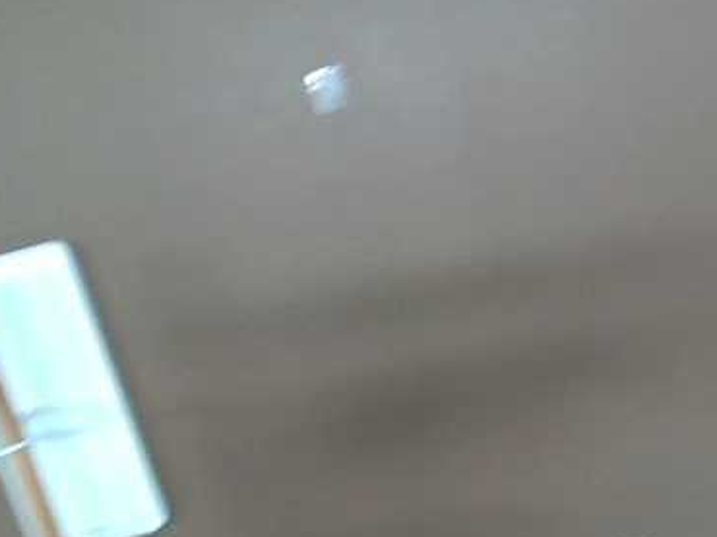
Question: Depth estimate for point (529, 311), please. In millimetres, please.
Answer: 578mm

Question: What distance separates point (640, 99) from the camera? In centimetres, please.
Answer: 54.5cm

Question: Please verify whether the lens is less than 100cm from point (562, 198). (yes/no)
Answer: yes

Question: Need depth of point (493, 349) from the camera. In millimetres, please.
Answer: 586mm

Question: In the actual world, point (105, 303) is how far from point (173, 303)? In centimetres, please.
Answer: 5.2cm

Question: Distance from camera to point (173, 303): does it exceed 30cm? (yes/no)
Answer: yes

